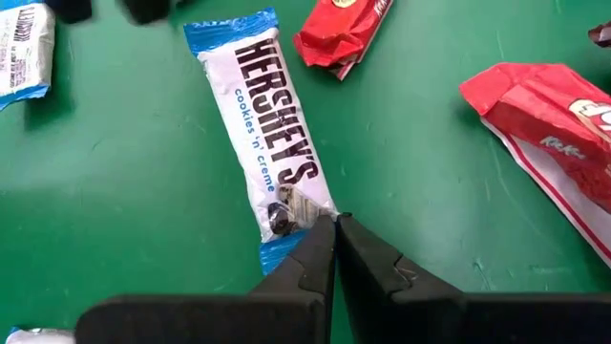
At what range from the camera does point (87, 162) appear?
0.482 ft

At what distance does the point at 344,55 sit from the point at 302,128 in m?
0.04

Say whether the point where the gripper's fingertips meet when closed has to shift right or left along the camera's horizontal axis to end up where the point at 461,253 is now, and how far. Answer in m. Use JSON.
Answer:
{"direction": "right", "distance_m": 0.040}

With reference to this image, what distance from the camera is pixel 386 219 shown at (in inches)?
4.30

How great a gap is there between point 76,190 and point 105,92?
0.177 feet

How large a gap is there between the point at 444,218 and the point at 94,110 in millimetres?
172

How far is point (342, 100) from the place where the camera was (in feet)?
0.42

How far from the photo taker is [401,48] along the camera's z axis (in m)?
0.13

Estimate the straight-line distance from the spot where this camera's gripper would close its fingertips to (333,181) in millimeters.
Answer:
19

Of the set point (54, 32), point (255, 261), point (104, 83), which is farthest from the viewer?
point (54, 32)

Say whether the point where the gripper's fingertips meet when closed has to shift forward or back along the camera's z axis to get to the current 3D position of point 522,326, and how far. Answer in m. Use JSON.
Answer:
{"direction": "back", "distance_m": 0.074}

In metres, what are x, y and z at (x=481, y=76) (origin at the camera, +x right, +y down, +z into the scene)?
(0.061, -0.035, 0.108)

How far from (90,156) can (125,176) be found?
26 millimetres

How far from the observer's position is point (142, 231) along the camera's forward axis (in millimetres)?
128

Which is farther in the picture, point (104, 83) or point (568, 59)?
point (104, 83)

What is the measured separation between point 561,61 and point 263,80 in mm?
112

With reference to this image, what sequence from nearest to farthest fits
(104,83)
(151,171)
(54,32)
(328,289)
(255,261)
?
(328,289) → (255,261) → (151,171) → (104,83) → (54,32)

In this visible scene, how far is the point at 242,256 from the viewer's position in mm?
115

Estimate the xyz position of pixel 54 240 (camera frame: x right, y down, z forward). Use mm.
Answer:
(-112, 29, 135)

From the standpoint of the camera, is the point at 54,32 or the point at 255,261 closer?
the point at 255,261

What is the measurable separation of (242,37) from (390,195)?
7.7cm

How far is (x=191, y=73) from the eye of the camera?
6.01 inches

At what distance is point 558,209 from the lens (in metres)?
0.10

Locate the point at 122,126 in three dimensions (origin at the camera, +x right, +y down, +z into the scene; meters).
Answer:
(-0.091, -0.024, 0.150)

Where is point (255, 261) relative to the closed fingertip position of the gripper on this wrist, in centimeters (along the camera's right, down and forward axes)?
(-3.0, 1.3, 0.4)

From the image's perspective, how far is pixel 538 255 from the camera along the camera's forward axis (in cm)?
9.6

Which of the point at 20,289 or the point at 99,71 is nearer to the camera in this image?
the point at 20,289
